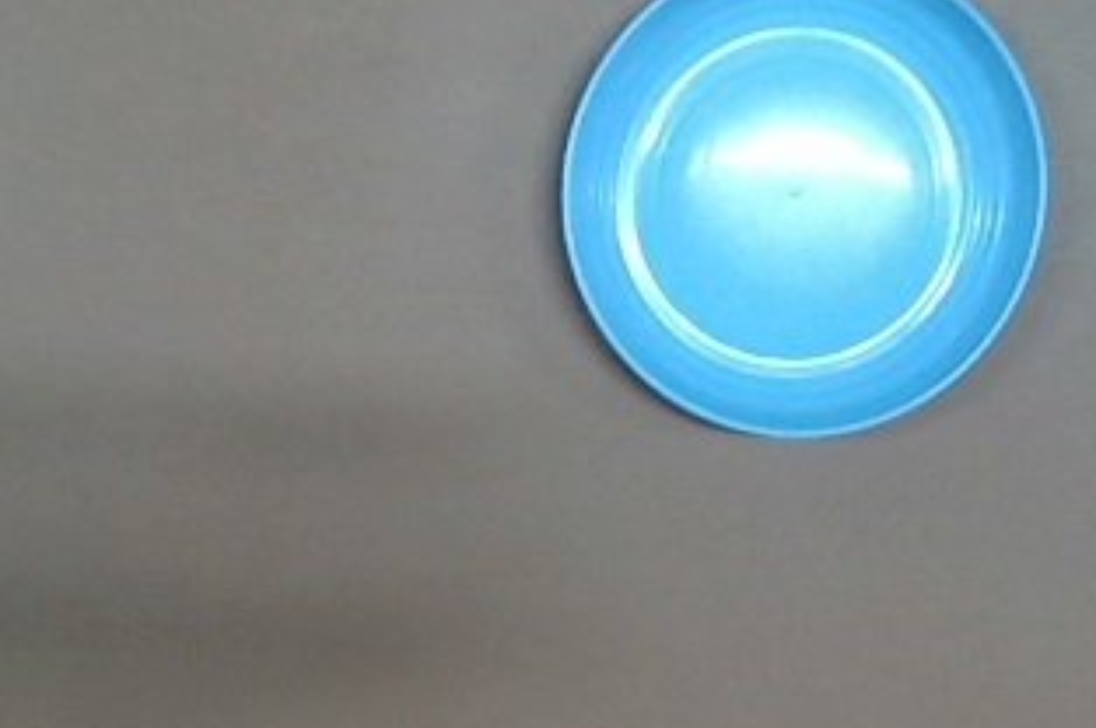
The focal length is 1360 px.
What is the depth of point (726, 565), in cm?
60.5
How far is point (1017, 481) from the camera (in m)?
0.596
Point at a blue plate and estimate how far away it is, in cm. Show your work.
Position in the image: (807, 183)
Edges: (565, 190), (1045, 190)
Size in the image = 1045 − 565 = 480 px
Actual size ≈ 19.6 cm
Depth = focal length × actual size / size in the image = 1360 × 19.6 / 480 = 55.5 cm
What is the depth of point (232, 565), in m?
0.605
